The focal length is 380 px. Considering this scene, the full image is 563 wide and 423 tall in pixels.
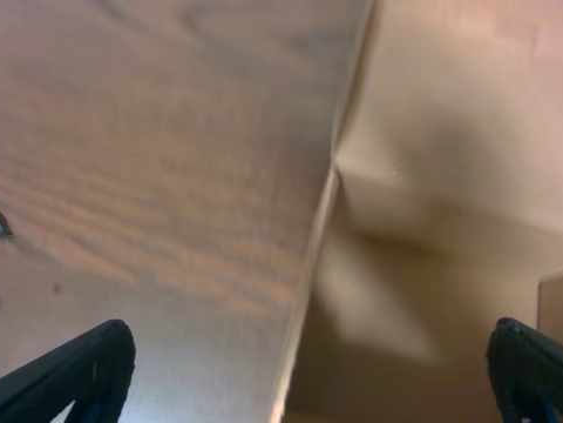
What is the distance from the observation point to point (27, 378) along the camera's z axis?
0.068 m

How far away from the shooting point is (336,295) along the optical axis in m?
0.285

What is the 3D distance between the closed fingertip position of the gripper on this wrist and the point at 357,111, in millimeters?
158

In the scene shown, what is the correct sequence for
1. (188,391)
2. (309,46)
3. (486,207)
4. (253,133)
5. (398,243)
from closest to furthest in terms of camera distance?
(486,207) → (188,391) → (398,243) → (253,133) → (309,46)

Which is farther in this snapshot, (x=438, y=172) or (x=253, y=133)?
(x=253, y=133)

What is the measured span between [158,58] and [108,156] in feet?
0.337

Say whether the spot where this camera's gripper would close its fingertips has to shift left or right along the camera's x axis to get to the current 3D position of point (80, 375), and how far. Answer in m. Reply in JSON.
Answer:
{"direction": "left", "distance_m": 0.046}

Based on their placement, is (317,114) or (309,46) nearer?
(317,114)

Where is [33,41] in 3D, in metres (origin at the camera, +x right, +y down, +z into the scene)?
(-0.218, -0.150, 0.347)

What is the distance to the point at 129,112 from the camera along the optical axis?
327mm

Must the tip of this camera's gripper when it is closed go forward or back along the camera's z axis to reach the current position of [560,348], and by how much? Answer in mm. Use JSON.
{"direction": "back", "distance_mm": 23}

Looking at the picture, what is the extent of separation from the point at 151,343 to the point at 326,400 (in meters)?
0.128

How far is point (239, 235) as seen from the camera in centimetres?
29.7

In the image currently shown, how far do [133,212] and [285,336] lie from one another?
0.491 ft

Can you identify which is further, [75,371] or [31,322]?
[31,322]

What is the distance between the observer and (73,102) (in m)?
0.328

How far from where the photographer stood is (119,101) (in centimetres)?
33.0

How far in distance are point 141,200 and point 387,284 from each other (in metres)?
0.202

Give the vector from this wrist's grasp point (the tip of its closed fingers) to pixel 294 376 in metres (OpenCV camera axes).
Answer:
(0.004, 0.081, 0.172)

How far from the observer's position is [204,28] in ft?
1.174

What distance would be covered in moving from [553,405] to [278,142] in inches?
10.93

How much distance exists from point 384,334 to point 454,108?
164 mm

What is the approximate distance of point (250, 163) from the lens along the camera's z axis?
31.6 cm

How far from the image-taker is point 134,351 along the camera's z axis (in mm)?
103

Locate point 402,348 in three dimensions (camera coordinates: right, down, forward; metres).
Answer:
(0.089, 0.100, 0.274)

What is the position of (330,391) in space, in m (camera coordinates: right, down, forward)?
(0.034, 0.126, 0.263)

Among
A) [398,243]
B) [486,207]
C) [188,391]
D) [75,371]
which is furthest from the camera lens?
[398,243]
